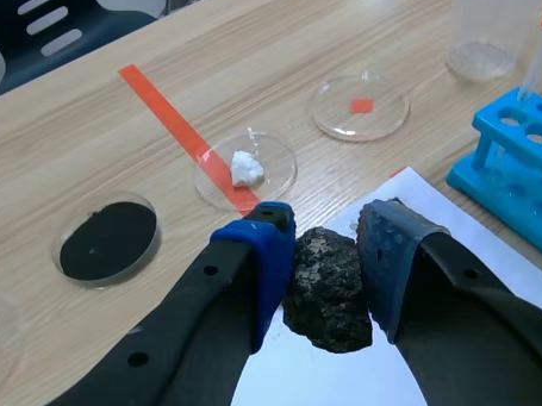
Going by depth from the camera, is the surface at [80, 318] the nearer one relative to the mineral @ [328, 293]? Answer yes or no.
No
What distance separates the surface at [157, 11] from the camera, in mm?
1461mm
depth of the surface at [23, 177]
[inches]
18.0in
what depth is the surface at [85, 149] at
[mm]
469mm
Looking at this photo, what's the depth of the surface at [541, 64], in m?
0.302m
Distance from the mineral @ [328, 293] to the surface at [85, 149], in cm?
39.8cm
